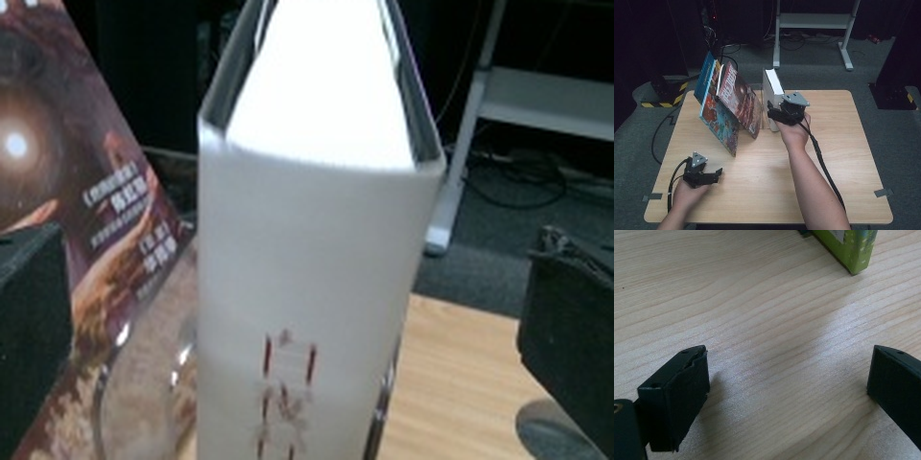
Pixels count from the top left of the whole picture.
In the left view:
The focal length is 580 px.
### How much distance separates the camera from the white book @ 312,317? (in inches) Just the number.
3.9

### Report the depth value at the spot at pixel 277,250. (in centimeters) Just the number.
9.3

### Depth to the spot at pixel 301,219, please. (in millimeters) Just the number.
89

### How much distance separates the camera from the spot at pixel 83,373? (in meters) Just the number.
0.232

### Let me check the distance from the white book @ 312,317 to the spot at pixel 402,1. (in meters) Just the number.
1.444

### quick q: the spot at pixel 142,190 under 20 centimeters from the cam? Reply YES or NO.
NO.

